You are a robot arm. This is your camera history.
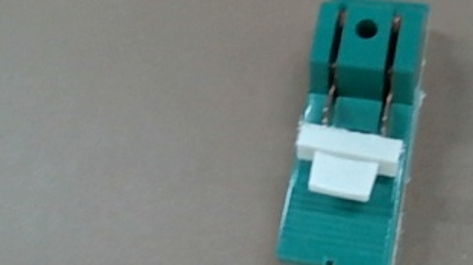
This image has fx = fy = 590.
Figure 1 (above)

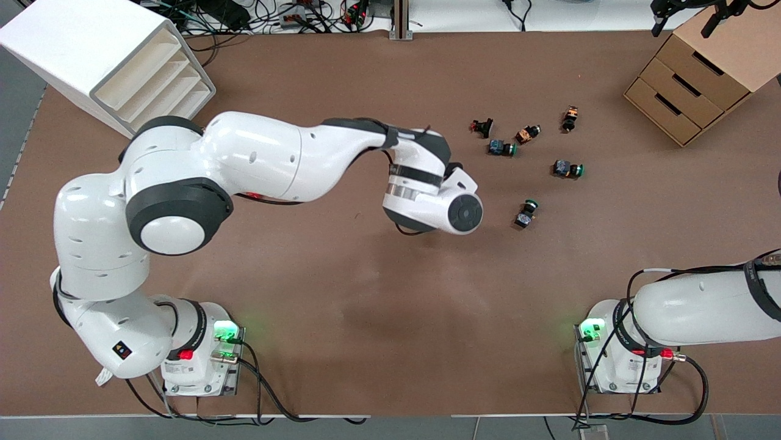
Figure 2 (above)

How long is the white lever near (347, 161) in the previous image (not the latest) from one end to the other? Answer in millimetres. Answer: approx. 37 millimetres
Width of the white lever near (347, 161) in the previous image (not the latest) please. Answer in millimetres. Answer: approx. 24 millimetres
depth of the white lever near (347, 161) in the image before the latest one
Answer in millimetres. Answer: approx. 213 millimetres
